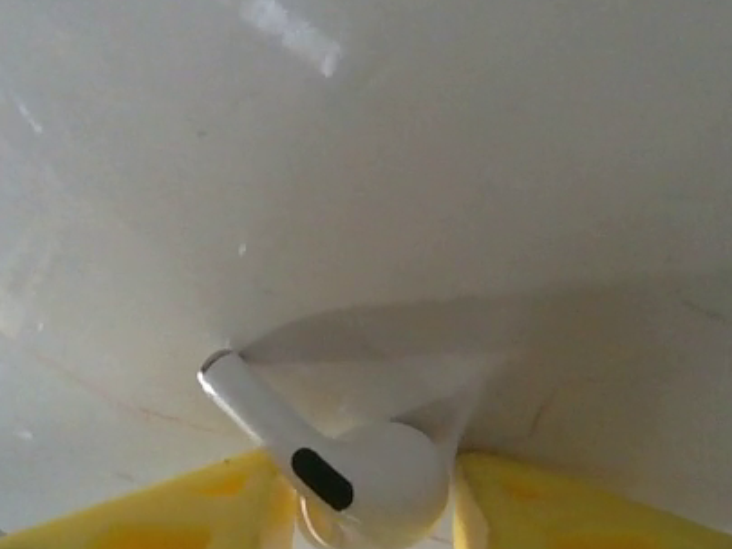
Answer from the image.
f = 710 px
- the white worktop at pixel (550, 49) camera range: 0.059 m
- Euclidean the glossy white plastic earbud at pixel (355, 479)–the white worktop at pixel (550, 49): 0.052 m
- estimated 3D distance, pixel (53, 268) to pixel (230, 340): 0.025 m
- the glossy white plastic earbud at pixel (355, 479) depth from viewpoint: 0.084 m
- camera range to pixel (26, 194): 0.086 m
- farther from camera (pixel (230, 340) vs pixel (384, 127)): Pixel (230, 340)
